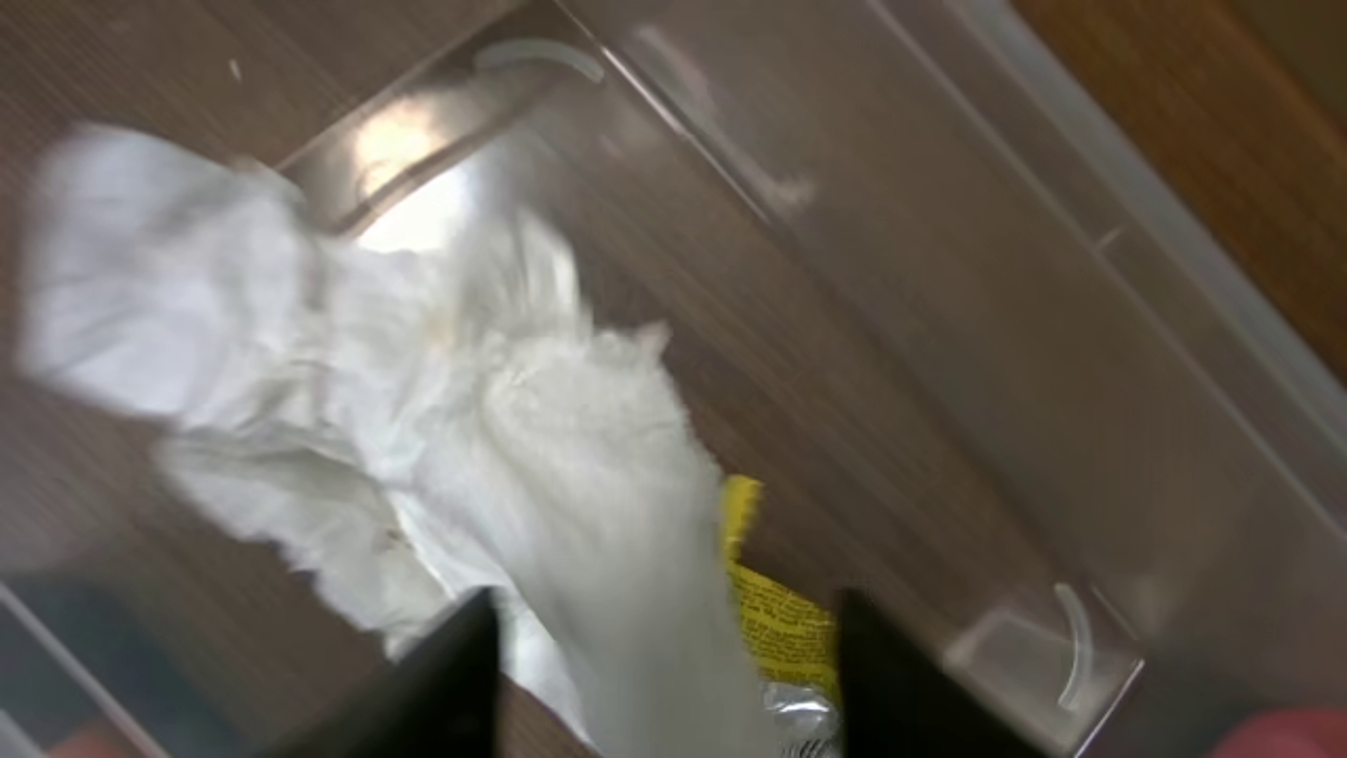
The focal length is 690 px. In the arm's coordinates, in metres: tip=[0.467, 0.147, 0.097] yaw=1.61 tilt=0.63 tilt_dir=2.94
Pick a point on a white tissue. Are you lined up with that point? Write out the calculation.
White tissue: pixel (428, 432)
Going straight down, the gripper lands at: (624, 570)
Gap right in the image: about -0.047 m
Gap up in the image: about 0.031 m
Image right, in the arm's axes = (cos(yaw), sin(yaw)) = (cos(1.61), sin(1.61)) = (-0.039, 0.999)
Image up, in the arm's axes = (-sin(yaw), cos(yaw)) = (-0.999, -0.039)
Move = gap right * image right + gap up * image up = -0.047 * (-0.039, 0.999) + 0.031 * (-0.999, -0.039) = (-0.029, -0.048) m
Goal = tip + move = (0.467, 0.147) + (-0.029, -0.048) = (0.438, 0.099) m
Length of the move = sqrt((-0.029)^2 + (-0.048)^2) = 0.056 m
Lined up (within 0.02 m)? 0.056 >= 0.02, so no
